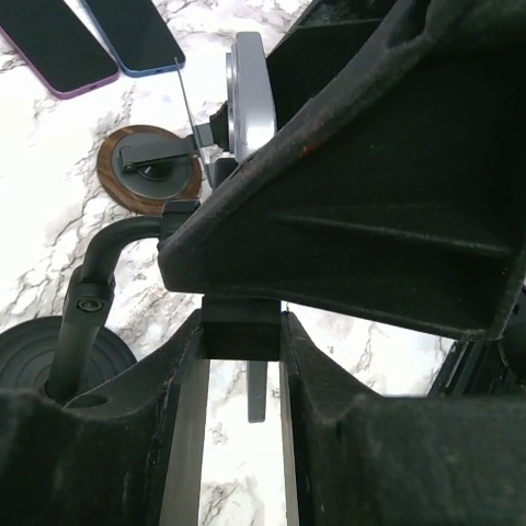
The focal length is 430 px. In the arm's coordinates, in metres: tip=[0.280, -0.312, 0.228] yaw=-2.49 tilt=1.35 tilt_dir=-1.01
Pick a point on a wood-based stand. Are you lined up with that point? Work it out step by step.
Wood-based stand: at (147, 164)
Going straight down, the gripper lands at: (246, 322)
Offset right in the picture ≈ -0.030 m
Offset up in the picture ≈ 0.194 m
Picture right, in the arm's axes = (cos(yaw), sin(yaw)) = (cos(-2.49), sin(-2.49)) = (-0.795, -0.606)
Picture up, in the arm's axes = (-sin(yaw), cos(yaw)) = (0.606, -0.795)
Move = offset right × picture right + offset up × picture up = -0.030 × (-0.795, -0.606) + 0.194 × (0.606, -0.795) = (0.141, -0.136) m
Goal = tip + move = (0.280, -0.312) + (0.141, -0.136) = (0.421, -0.448) m
Distance to move = √(0.141² + (-0.136)²) = 0.196 m
Lined up (within 0.02 m)? 0.196 ≥ 0.02, so no
